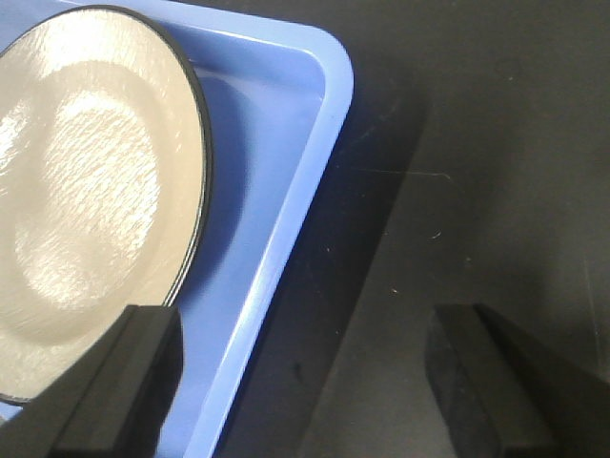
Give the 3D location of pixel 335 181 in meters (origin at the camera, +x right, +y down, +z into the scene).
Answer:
(0.016, -0.017, 0.251)

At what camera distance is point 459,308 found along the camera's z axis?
10.6cm

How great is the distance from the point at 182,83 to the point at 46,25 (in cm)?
11.6

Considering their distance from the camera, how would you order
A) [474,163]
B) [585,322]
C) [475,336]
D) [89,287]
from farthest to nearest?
[89,287]
[474,163]
[585,322]
[475,336]

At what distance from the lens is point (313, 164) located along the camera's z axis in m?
0.220

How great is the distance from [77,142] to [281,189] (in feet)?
0.462

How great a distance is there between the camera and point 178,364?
0.108 m

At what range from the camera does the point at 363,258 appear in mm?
239

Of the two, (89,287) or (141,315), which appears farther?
(89,287)

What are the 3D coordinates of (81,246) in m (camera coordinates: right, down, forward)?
(-0.133, 0.019, 0.284)

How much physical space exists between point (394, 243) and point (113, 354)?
16.7 cm

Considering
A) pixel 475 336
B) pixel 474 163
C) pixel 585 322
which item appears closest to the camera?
pixel 475 336

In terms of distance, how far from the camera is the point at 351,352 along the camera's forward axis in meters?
0.230

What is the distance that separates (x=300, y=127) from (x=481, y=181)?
9.9cm

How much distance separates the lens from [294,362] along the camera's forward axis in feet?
0.783

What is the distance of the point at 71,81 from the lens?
0.302m

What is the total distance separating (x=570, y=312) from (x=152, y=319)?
0.174 metres

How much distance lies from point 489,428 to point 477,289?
0.142m

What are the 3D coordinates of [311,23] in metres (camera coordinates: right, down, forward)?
(0.004, -0.115, 0.284)

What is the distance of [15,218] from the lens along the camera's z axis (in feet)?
1.025

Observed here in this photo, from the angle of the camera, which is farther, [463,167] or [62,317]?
[62,317]

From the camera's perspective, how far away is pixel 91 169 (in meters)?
0.292

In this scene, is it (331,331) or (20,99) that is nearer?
(331,331)
